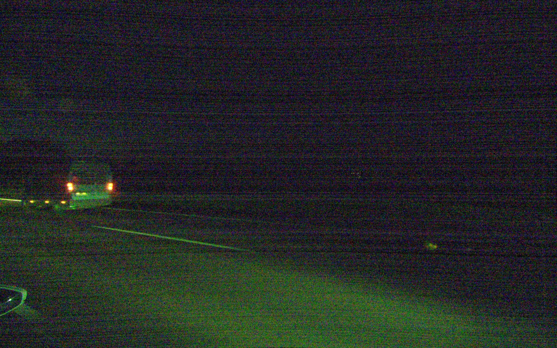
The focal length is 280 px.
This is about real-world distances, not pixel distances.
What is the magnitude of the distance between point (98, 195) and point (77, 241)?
21.5 feet

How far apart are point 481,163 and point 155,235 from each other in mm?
26555

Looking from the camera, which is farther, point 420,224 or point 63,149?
point 63,149

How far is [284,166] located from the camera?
41.9m

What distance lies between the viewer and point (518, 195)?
64.0 ft

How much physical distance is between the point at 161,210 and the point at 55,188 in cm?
499

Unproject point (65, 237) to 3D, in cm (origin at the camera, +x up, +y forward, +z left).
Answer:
(-153, 783, 586)

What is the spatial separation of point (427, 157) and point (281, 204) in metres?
14.5

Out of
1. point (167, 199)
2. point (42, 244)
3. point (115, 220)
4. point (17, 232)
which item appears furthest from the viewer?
point (167, 199)

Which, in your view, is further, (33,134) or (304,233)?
(33,134)

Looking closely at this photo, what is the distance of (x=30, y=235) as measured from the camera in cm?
798

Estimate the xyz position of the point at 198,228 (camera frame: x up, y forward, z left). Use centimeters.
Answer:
(-155, 924, 260)

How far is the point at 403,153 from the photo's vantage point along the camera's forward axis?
25731mm

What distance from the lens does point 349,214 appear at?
12.7 m

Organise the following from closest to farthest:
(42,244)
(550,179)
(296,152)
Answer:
1. (42,244)
2. (550,179)
3. (296,152)

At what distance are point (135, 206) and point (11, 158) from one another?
40788 mm

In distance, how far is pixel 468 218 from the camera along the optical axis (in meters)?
10.5

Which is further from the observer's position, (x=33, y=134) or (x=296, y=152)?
(x=33, y=134)

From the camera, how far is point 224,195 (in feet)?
55.7

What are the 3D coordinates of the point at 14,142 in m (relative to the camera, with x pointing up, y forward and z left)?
(5.32, 42.70, 39.69)

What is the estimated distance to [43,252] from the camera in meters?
6.12

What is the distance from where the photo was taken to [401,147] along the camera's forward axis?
2584cm

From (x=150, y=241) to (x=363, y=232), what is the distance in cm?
595
